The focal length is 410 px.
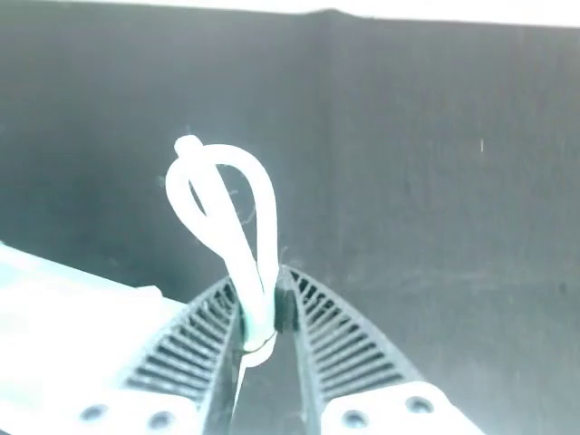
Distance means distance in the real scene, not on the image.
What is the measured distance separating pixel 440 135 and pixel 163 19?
0.31 m

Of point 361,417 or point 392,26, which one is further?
point 392,26

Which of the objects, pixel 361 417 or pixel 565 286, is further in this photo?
pixel 565 286

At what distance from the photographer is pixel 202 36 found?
1.407 ft

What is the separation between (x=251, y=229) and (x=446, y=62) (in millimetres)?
279

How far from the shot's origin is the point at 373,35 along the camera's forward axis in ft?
1.46

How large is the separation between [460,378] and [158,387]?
32.2 centimetres

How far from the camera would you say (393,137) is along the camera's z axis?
40.9 cm

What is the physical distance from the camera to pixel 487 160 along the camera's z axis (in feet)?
1.34

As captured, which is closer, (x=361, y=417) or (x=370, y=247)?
(x=361, y=417)

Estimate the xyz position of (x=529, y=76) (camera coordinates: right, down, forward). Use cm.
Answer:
(24.8, -15.4, 44.5)

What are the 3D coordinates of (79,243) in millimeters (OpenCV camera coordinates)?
(-191, 22, 353)

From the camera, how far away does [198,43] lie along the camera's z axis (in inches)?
16.77

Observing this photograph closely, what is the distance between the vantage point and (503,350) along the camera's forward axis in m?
0.35

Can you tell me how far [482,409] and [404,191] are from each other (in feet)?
0.65

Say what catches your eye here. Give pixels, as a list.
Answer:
- pull cord (222,204)

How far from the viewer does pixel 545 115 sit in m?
0.43

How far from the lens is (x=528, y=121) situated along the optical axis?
0.43 meters
